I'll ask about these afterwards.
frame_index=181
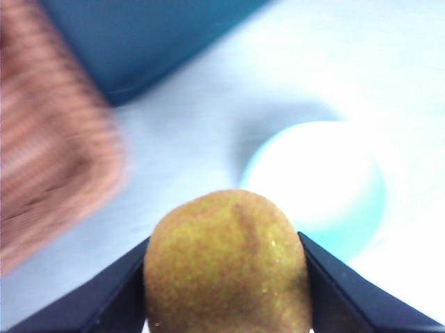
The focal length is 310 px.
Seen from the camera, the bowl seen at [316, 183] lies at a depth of 301 millimetres.
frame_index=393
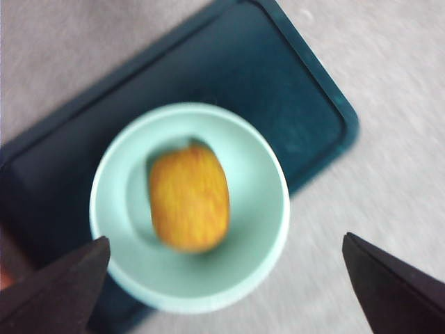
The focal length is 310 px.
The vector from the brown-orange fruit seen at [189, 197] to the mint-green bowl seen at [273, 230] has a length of 60 millimetres.
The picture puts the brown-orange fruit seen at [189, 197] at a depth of 208 millimetres.
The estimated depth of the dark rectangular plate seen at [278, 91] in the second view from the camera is 266 millimetres.
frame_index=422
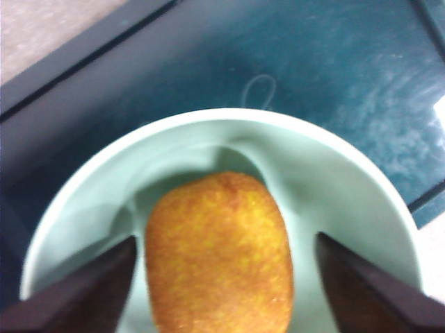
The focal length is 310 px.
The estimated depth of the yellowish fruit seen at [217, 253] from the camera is 103 millimetres.
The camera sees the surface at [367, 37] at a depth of 153 millimetres.
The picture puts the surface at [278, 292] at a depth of 105 millimetres.
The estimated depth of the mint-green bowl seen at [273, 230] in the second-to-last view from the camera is 213 millimetres.
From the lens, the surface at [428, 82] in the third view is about 156 millimetres away.
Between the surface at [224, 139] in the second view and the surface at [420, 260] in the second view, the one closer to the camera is the surface at [224, 139] in the second view.
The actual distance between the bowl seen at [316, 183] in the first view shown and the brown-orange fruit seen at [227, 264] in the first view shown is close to 235 millimetres.
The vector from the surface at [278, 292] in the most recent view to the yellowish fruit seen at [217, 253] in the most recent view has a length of 24 millimetres.
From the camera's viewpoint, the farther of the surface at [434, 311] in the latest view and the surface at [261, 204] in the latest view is the surface at [261, 204] in the latest view.
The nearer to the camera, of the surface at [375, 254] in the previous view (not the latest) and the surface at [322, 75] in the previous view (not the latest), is the surface at [375, 254] in the previous view (not the latest).
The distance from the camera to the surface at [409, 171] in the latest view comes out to 159 millimetres.
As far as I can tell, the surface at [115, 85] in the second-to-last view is 249 millimetres from the camera.
